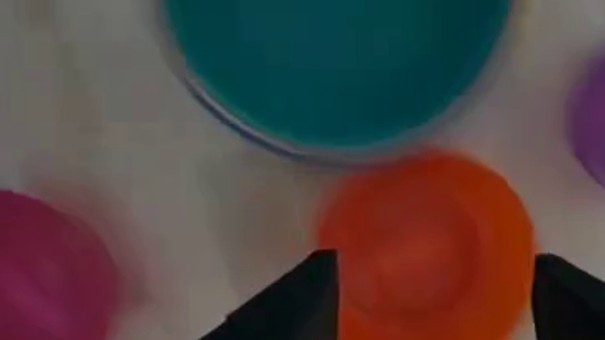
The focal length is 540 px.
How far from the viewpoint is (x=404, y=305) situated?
1.009 feet

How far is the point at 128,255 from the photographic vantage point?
0.311 m

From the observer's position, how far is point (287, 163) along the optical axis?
312 millimetres

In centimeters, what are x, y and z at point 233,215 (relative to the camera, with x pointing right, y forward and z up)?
(-3.7, 31.1, -2.5)

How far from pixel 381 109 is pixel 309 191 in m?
0.086

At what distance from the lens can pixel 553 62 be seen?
0.314 meters

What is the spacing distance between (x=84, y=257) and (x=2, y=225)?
0.140 ft

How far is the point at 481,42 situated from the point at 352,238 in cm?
13.1

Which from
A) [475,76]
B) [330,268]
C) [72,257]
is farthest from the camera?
[72,257]

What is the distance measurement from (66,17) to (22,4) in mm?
23

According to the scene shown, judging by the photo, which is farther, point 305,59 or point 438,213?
point 438,213

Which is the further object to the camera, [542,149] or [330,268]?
[542,149]

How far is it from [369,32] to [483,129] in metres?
0.104

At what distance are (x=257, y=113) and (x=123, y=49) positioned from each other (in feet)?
0.386

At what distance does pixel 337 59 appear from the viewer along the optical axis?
25.2 centimetres

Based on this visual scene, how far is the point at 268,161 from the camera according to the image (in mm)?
312

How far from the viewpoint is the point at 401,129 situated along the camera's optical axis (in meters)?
0.233

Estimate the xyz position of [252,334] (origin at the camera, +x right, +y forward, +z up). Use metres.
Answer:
(-0.006, 0.073, -0.022)

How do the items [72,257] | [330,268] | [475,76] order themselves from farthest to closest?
[72,257], [475,76], [330,268]

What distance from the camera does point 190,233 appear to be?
0.311m

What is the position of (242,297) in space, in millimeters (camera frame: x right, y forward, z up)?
(-32, 310, -71)

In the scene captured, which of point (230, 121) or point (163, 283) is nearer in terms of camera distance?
point (230, 121)

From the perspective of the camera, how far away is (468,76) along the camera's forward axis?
9.12 inches
